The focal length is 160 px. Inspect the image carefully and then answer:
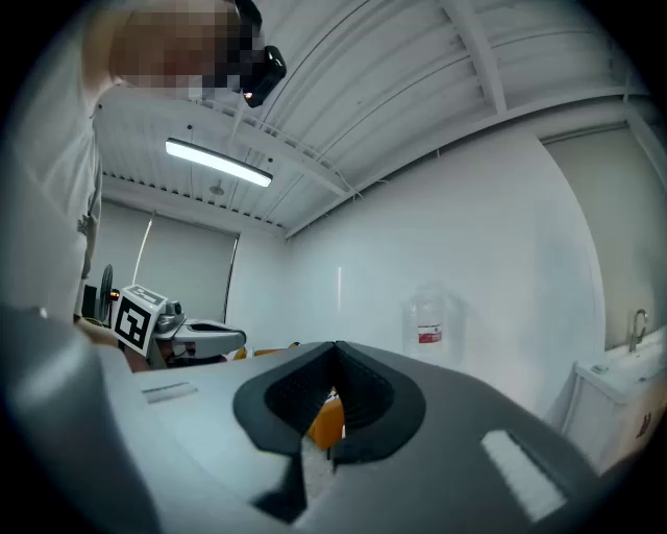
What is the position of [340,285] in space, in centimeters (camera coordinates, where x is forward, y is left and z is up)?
(200.1, -5.6, -28.4)

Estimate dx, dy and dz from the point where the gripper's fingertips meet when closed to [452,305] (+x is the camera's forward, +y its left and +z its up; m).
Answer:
(0.921, -0.904, -0.270)

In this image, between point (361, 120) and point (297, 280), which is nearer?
point (361, 120)

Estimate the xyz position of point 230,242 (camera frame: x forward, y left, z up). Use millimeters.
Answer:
(2822, 2115, 415)

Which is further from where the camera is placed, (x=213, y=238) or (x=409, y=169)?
(x=213, y=238)

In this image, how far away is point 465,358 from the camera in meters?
0.845

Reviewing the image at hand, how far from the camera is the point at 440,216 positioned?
4.099ft

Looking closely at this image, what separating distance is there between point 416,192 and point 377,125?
2.611ft

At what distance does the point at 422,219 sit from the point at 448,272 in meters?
0.568

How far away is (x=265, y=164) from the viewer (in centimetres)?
173.8

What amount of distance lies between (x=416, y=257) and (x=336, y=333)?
4.187 feet

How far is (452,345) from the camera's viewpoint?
0.941 m

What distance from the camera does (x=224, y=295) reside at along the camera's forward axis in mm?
2547

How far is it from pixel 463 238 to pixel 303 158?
180.3cm

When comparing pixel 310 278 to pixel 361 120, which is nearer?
pixel 361 120

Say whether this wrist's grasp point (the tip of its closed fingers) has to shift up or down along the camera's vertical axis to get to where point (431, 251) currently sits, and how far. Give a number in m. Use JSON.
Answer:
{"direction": "up", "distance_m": 0.151}

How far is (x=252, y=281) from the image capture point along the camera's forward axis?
9.066ft

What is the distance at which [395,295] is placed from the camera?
141.8 cm

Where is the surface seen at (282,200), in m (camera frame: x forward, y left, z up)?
(2.514, 0.903, 1.064)

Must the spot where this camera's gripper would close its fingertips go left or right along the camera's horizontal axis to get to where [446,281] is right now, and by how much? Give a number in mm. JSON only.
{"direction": "right", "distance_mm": 895}

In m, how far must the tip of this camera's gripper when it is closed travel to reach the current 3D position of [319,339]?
2.190

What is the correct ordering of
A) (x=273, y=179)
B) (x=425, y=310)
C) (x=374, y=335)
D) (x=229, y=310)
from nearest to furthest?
(x=425, y=310) < (x=374, y=335) < (x=273, y=179) < (x=229, y=310)

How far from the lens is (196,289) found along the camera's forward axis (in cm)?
225.0

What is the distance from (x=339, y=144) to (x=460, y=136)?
1255 mm

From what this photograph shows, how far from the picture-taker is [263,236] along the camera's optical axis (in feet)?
10.218

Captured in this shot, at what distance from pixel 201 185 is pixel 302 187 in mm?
1698

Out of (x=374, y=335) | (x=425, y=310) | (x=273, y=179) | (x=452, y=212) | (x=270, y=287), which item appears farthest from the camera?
(x=270, y=287)
